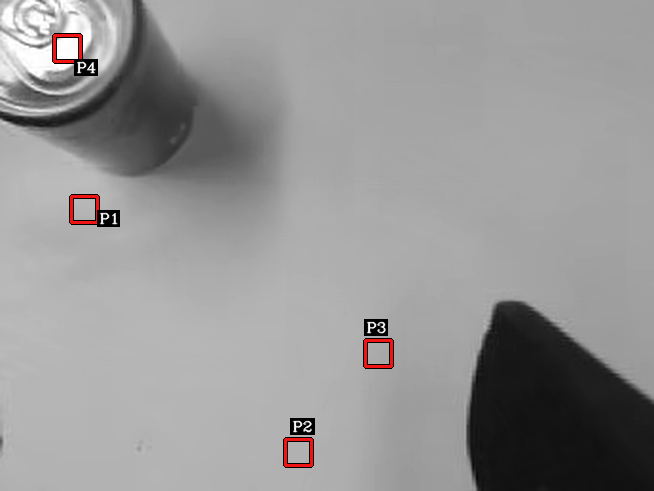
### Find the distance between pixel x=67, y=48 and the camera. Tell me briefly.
Pixel x=67, y=48 sits 23 centimeters from the camera.

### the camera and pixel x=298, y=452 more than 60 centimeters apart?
no

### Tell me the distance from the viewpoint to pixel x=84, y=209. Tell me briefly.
In this image, the depth of pixel x=84, y=209 is roughly 37 centimeters.

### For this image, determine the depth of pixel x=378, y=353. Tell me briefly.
The distance between the lens and pixel x=378, y=353 is 37 centimeters.

